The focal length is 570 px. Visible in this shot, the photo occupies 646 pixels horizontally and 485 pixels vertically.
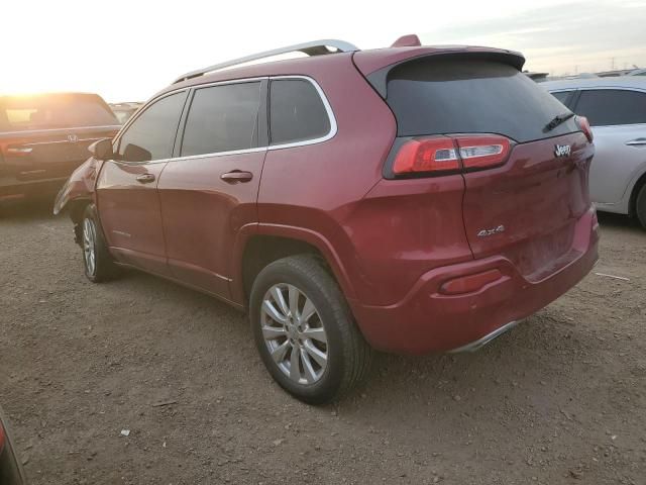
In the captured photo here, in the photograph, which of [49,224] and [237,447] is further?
[49,224]

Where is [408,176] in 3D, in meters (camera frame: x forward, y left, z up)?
(2.34, -0.35, 0.27)

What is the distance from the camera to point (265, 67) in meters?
3.18

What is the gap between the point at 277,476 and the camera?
2465 mm

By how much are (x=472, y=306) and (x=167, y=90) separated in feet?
8.91

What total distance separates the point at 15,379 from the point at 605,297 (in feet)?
13.2

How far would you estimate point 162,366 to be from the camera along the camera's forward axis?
351 centimetres

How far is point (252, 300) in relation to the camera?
10.2 ft

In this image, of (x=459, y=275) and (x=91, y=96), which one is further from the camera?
(x=91, y=96)

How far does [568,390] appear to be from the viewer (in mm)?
2979

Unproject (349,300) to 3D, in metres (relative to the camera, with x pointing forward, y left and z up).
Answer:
(2.59, -0.12, -0.27)

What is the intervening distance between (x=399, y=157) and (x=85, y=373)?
7.83ft

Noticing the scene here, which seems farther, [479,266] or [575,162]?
[575,162]

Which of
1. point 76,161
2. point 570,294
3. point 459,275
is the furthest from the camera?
point 76,161

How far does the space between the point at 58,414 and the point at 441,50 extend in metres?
2.70

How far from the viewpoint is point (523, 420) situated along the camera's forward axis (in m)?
2.75

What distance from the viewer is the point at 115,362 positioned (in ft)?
11.8

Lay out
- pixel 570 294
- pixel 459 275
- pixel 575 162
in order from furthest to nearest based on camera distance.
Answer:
pixel 570 294 > pixel 575 162 > pixel 459 275

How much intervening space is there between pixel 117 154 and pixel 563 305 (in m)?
3.54

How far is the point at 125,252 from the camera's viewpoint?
4441mm

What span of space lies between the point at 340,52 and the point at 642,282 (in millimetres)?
3099

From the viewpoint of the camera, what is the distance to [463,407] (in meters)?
2.90

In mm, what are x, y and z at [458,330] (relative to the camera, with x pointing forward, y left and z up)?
(2400, -576, -375)
